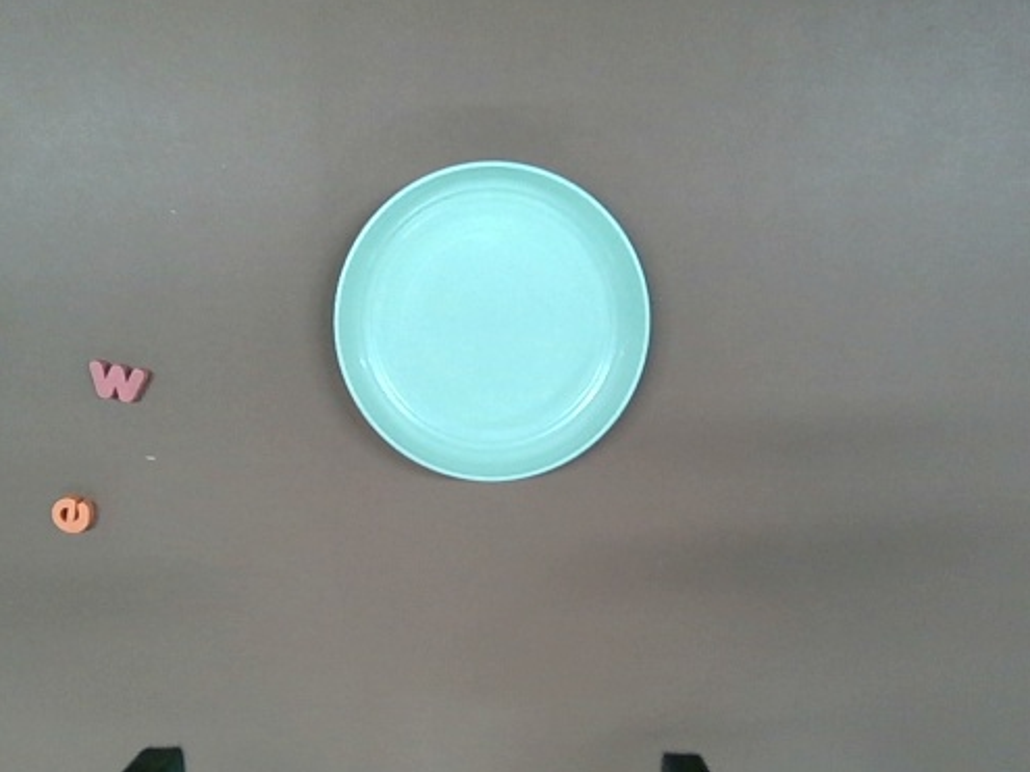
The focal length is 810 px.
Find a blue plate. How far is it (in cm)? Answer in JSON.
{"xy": [490, 298], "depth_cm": 51.9}
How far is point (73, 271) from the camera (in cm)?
51.5
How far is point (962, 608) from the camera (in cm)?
59.1
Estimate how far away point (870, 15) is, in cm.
48.2
